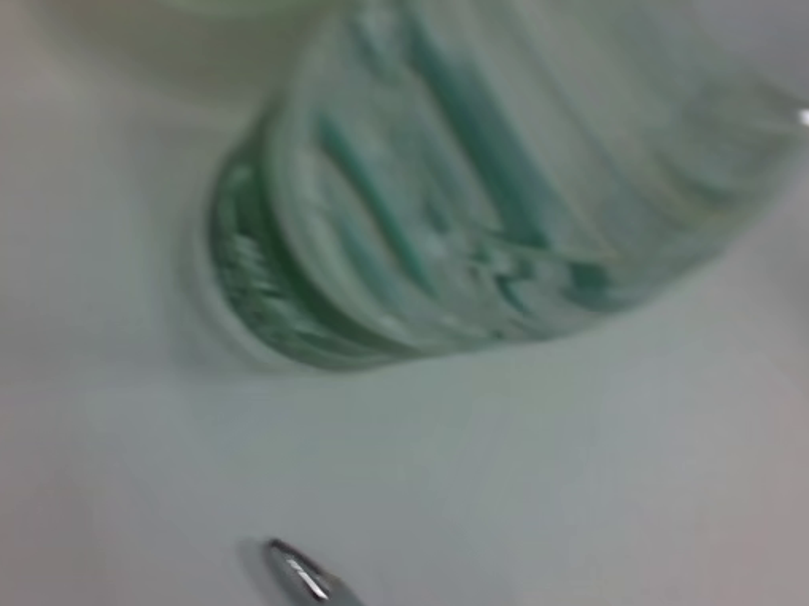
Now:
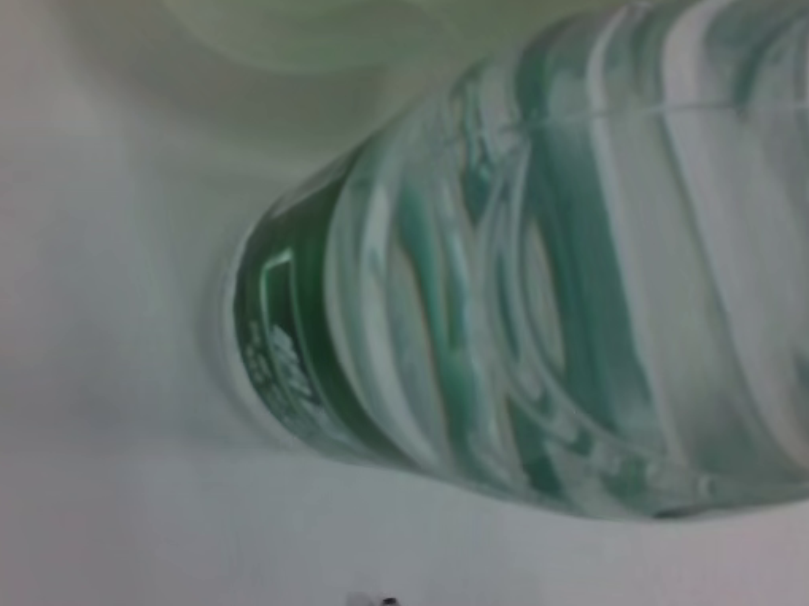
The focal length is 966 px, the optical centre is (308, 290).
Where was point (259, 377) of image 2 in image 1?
[234, 294]
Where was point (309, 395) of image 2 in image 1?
[275, 291]
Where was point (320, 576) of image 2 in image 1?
[306, 484]
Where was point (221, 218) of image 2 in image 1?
[194, 172]
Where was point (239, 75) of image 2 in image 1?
[200, 44]
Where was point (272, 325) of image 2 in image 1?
[235, 235]
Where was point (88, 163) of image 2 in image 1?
[70, 129]
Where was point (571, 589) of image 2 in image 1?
[536, 486]
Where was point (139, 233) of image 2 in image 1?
[120, 188]
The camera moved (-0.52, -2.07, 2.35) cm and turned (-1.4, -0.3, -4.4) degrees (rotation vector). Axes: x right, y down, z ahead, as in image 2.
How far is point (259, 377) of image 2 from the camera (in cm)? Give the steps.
In image 1: (234, 294)
Lens distortion: small
Corrected for the turn = (234, 294) rotated by (1.4, 0.3, 4.4) degrees = (240, 265)
Parallax in y = 265 − 377 = -112 px
Pixels from centre = 265 − 290 = -25 px
Depth = (focal length × move down − pixels from centre × move ahead) / parallax = (966 × (-2.07) − (-25) × 2.35) / (-112) = (-1999.62 − (-58.75)) / (-112) = -1940.87 / (-112) = 17.3 cm
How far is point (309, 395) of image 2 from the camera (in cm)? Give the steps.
In image 1: (275, 291)
Lens distortion: small
Corrected for the turn = (275, 291) rotated by (1.4, 0.3, 4.4) degrees = (281, 265)
Parallax in y = 265 − 395 = -130 px
Pixels from centre = 265 − 290 = -25 px
Depth = (focal length × move down − pixels from centre × move ahead) / parallax = (966 × (-2.07) − (-25) × 2.35) / (-130) = (-1999.62 − (-58.75)) / (-130) = -1940.87 / (-130) = 14.9 cm
